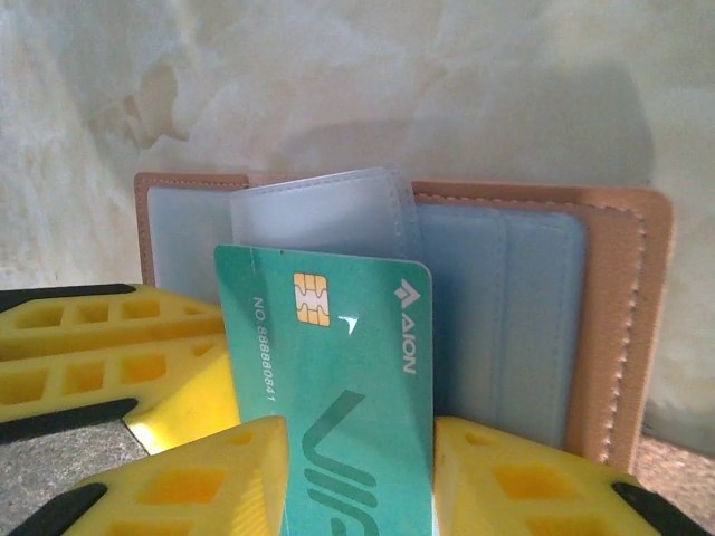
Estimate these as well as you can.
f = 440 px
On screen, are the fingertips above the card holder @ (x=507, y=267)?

No.

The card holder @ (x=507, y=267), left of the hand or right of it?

The card holder @ (x=507, y=267)? right.

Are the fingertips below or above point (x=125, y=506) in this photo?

In the photo, the fingertips are above point (x=125, y=506).

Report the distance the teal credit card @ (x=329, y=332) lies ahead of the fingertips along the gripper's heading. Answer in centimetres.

About 0.8cm along the axis.

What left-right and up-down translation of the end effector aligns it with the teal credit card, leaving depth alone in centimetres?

The offset is 0.7cm to the left and 2.2cm up.

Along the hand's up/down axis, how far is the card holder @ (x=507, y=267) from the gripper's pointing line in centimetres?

Estimate: 4.0cm up.

